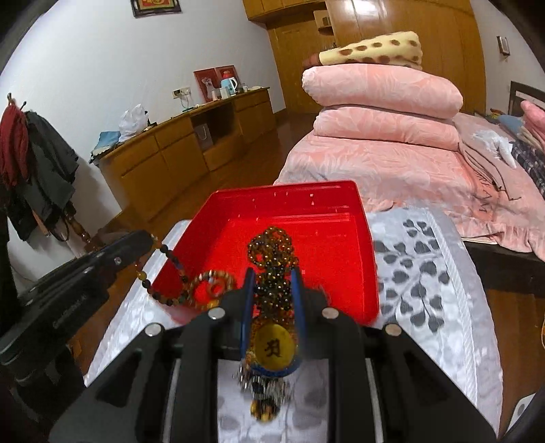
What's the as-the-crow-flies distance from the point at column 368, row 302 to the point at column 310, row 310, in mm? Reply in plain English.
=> approx 154 millimeters
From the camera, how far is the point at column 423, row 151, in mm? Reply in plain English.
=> Close to 593 millimeters.
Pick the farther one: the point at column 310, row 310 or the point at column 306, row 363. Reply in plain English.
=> Farther: the point at column 306, row 363
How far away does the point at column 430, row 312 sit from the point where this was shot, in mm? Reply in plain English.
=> 178 millimeters or so.
